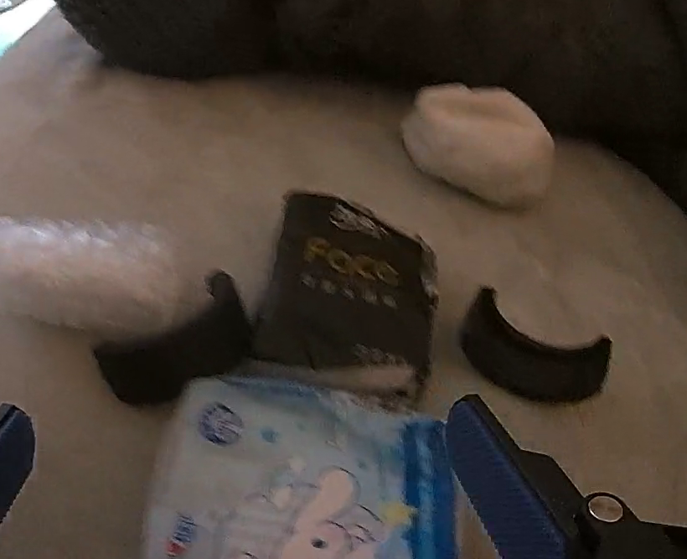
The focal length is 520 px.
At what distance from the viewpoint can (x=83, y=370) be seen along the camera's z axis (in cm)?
13.9

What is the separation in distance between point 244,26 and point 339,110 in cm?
6.6

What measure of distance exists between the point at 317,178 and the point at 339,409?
120 mm

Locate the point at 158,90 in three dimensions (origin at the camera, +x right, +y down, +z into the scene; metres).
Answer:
(-0.095, -0.101, 0.247)

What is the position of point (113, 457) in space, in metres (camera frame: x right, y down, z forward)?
(-0.061, 0.050, 0.125)

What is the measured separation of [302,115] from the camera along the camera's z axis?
25.4cm

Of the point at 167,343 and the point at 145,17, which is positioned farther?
the point at 145,17

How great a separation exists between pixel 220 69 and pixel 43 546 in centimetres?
24.4

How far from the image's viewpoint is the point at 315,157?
0.762 ft

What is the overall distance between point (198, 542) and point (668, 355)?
0.630 ft

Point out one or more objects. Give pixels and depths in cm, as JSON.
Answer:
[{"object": "blue-and-white tissue pack", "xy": [307, 504], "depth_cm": 11.5}]

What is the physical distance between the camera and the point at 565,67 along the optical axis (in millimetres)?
237

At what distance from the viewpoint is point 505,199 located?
22.4 cm

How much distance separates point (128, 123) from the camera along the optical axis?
224mm

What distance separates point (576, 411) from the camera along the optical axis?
16.2 centimetres

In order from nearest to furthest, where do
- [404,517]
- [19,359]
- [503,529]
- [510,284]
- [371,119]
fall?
[503,529] → [404,517] → [19,359] → [510,284] → [371,119]

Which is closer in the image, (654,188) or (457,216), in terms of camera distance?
(457,216)

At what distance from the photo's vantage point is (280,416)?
0.423 ft
